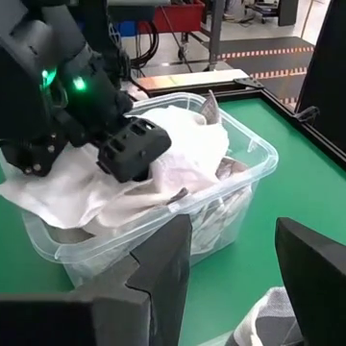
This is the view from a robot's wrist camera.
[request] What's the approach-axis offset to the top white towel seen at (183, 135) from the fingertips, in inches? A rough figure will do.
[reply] 8
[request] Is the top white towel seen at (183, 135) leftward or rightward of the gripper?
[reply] left
